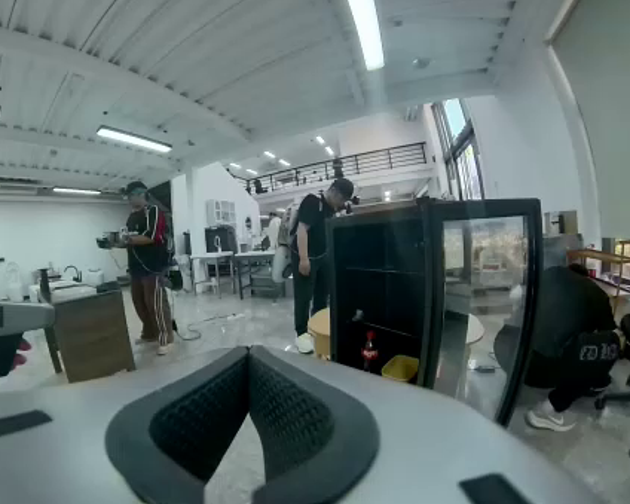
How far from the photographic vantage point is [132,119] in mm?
2221

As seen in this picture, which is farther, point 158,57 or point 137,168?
point 137,168

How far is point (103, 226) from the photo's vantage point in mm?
3850

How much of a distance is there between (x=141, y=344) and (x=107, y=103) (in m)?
3.015

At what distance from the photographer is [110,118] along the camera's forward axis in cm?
199.3

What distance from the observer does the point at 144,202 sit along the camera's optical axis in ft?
5.762

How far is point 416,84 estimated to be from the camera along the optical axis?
275.7cm

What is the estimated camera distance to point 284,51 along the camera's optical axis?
187.3 centimetres

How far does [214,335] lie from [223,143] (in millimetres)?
3382

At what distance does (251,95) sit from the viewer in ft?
8.402

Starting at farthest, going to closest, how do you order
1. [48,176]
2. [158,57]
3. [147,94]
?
1. [48,176]
2. [147,94]
3. [158,57]

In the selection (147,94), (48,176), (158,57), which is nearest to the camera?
(158,57)

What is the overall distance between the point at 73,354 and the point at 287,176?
17.036 feet

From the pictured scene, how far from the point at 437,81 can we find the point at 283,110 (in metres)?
2.308

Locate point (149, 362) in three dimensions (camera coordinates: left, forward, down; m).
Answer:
(1.378, 1.502, 1.001)

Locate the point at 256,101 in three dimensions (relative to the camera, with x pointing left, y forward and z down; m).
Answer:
(0.724, 2.718, -2.117)

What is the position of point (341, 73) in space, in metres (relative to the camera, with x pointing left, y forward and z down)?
(-0.438, 2.412, -2.182)

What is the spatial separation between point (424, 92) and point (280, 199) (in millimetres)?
3647

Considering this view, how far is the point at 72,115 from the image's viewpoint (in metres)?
1.557

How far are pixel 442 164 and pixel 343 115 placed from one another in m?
2.886

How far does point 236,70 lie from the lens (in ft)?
6.557

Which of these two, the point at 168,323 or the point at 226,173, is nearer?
the point at 168,323

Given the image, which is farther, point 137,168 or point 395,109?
point 137,168
